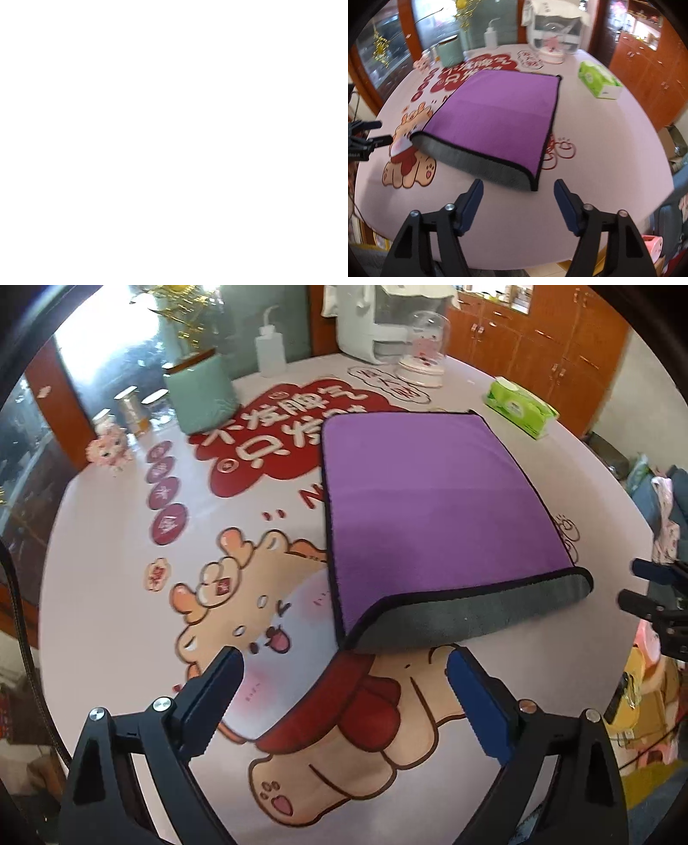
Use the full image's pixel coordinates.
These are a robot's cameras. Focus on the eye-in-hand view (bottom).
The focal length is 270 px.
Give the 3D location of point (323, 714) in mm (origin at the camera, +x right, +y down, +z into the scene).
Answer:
(-15, 104, 180)

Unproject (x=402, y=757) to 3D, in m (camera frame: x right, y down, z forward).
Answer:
(0.046, 0.137, 0.164)

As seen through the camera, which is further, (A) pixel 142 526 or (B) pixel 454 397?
(B) pixel 454 397

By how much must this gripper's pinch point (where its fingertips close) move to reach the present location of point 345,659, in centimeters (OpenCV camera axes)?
(0.3, 2.9, 6.9)

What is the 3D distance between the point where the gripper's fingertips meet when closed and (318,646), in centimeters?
7.9

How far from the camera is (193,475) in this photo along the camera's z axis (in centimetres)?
30.2

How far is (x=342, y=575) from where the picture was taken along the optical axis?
22.7 centimetres

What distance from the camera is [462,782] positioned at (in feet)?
0.491

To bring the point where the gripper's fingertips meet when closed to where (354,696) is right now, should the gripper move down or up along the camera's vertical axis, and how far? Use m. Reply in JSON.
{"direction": "down", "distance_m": 0.056}

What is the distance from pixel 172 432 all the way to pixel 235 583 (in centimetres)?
38.5

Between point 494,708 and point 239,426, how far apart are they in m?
0.455

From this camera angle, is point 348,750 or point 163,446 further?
point 163,446

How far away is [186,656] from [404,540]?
8.90 inches

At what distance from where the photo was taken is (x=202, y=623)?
0.694 ft

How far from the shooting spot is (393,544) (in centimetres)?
24.2

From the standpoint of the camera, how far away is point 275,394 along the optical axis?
40.6 cm

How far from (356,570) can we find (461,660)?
0.142 meters

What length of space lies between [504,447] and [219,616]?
0.452 meters

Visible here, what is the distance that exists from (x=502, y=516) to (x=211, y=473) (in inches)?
14.44

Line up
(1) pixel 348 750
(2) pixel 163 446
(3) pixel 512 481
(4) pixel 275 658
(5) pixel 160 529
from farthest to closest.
(2) pixel 163 446, (3) pixel 512 481, (5) pixel 160 529, (4) pixel 275 658, (1) pixel 348 750

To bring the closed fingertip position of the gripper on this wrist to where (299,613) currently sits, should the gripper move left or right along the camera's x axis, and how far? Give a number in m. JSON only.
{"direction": "left", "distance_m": 0.035}

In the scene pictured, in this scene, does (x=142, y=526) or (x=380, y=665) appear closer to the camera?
(x=380, y=665)

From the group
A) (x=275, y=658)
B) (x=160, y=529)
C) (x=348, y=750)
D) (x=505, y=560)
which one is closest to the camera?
(x=348, y=750)

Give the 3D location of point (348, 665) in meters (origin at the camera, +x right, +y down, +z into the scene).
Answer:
(0.004, 0.069, 0.198)

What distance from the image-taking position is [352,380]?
0.428m

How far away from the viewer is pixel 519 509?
0.267 metres

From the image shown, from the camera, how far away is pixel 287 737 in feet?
0.564
